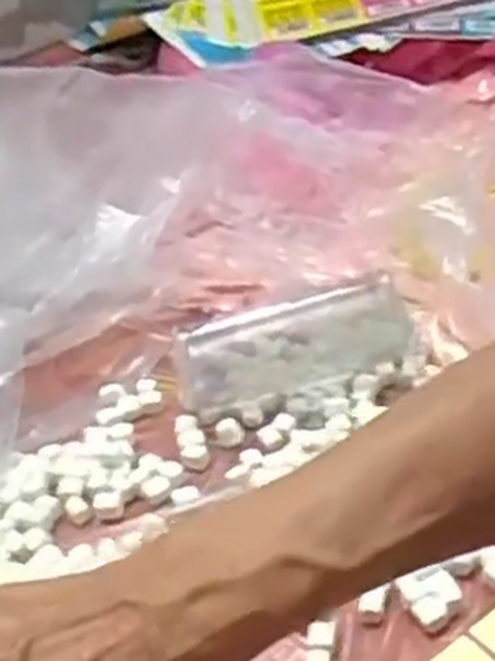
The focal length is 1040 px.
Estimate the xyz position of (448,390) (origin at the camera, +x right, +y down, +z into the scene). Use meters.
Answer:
(0.064, 0.019, 0.326)

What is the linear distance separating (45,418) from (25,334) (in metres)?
0.05

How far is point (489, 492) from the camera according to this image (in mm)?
308

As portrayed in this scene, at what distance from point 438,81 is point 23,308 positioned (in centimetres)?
44.0

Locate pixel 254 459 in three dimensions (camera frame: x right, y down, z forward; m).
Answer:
(0.004, 0.072, 0.570)

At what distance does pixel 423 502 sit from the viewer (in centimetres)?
30.7

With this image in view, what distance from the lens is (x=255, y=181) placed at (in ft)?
2.56

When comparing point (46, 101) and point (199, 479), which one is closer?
point (199, 479)

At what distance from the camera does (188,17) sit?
3.018ft

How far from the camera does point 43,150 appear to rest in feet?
2.39

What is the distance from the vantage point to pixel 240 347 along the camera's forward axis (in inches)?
25.66

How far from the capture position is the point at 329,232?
69.1 centimetres

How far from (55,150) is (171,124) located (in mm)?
87

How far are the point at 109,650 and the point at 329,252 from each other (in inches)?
17.26

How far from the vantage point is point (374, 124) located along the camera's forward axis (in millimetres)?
769

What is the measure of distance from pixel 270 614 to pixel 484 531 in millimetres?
72

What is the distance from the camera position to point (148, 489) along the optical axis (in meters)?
0.57

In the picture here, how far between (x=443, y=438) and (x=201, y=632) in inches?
3.70

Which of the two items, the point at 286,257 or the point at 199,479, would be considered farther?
the point at 286,257

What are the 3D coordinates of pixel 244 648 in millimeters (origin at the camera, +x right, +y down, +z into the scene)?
(-1, 93, 295)
